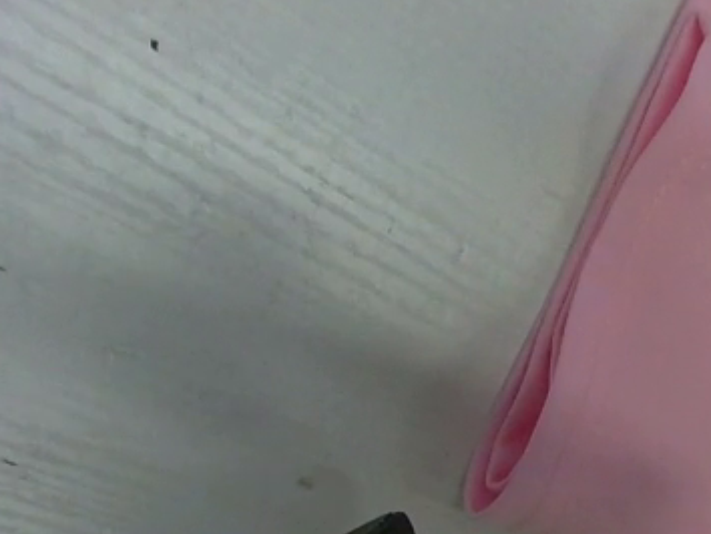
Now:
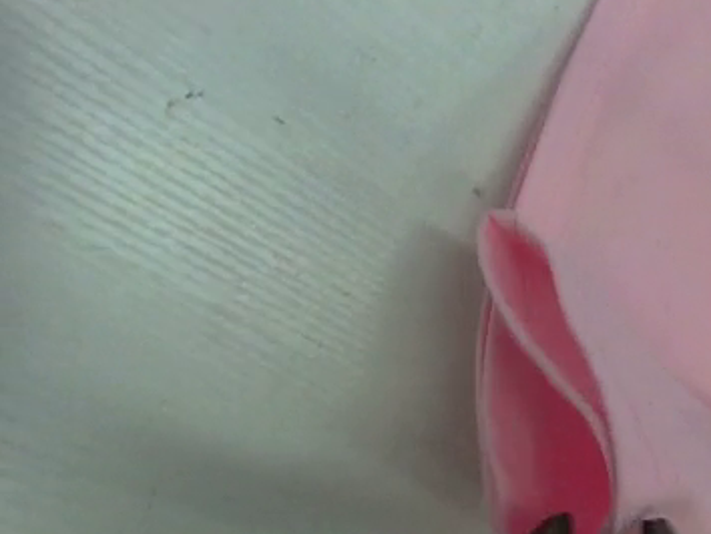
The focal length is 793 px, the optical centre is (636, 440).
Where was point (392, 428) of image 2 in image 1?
out of view
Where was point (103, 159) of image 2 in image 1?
out of view
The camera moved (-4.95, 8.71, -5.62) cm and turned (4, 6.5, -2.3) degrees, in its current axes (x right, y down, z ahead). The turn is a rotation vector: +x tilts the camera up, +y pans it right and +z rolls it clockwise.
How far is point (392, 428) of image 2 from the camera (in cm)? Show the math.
Same point in image 1: out of view, so can't triangulate
Estimated depth: about 21.6 cm
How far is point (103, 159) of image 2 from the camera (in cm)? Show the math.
Same point in image 1: out of view, so can't triangulate
Estimated depth: about 17.1 cm
